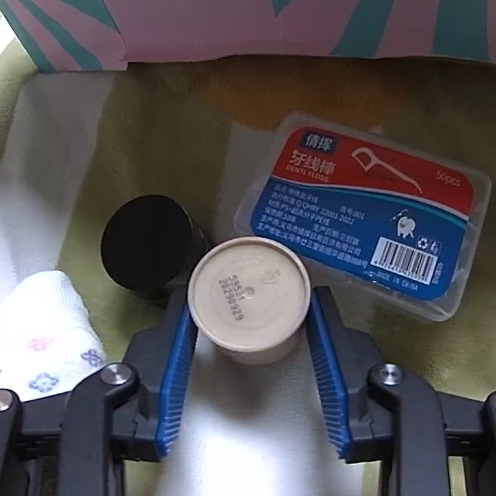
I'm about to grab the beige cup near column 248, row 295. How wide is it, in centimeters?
3.2
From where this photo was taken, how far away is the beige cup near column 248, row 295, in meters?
0.102
